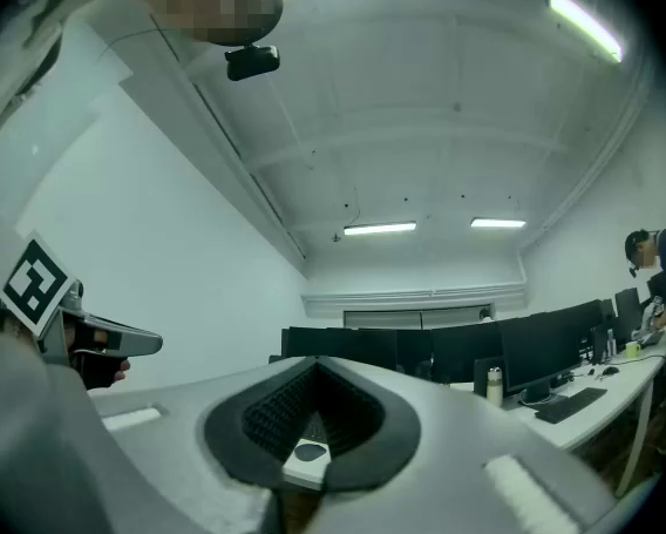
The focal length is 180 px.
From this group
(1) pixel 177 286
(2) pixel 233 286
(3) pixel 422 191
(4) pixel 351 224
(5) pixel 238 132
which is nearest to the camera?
(1) pixel 177 286

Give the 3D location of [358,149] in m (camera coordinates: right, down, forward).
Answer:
(0.383, -1.672, 2.277)

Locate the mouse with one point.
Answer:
(308, 453)

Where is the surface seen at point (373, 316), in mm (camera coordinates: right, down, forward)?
(942, 1132, 3987)

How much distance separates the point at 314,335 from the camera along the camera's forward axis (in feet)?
2.76

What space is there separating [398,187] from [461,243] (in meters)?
2.29

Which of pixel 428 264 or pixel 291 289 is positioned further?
pixel 428 264

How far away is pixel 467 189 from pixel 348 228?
7.389 ft

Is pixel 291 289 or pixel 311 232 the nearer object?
pixel 291 289

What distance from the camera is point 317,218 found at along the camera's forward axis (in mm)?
3555

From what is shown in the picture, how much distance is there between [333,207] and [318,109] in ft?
5.61

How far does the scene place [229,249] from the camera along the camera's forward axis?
69.33 inches

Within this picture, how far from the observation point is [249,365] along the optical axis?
1788mm

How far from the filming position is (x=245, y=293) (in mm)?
1965

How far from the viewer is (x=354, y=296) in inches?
147.48

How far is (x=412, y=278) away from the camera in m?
3.72

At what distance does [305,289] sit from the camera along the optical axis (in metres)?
4.10

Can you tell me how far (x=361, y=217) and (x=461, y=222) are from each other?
6.956 ft
